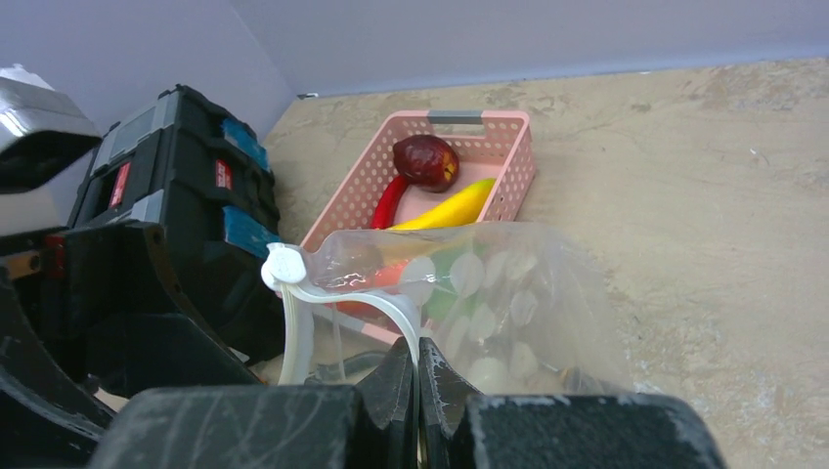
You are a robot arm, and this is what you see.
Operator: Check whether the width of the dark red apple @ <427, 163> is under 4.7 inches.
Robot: Yes
